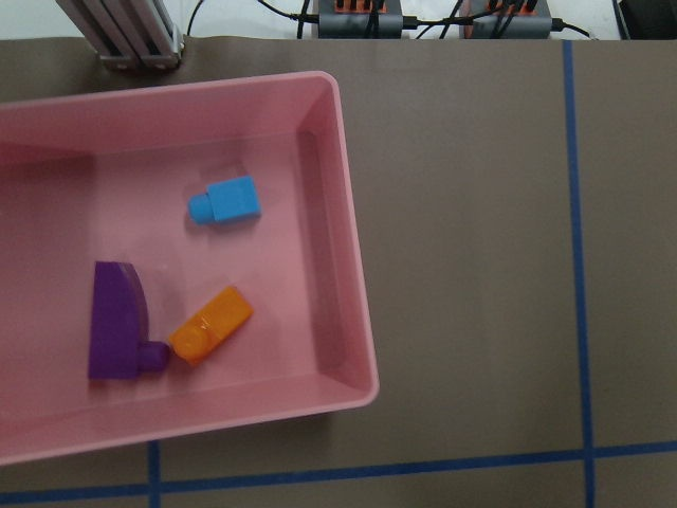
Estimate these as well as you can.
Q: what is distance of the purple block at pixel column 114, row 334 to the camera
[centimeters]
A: 39.5 centimeters.
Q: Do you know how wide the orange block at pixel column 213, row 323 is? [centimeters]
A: 3.2 centimeters.
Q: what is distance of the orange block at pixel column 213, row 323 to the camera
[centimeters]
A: 39.7 centimeters.
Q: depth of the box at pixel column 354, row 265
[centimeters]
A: 35.1 centimeters.
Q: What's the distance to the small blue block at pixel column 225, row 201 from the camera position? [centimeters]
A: 40.9 centimeters.
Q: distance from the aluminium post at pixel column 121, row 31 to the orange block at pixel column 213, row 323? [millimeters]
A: 242 millimeters.
